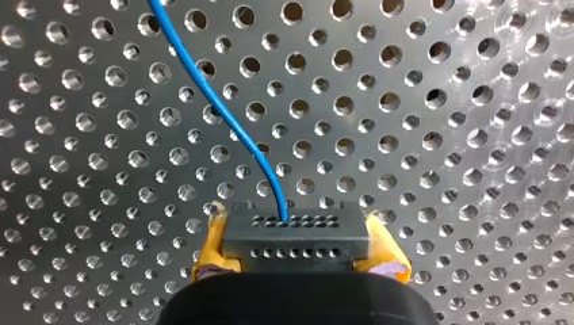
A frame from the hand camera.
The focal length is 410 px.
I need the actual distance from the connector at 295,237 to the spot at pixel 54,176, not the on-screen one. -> 14.6cm.
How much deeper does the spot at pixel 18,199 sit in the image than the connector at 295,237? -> 9.0cm.
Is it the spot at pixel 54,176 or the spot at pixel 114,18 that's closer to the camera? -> The spot at pixel 114,18.
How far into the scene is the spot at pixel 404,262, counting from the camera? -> 12.3cm.
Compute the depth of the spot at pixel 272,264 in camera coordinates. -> 12.6cm.
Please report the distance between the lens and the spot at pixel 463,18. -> 16.8cm.
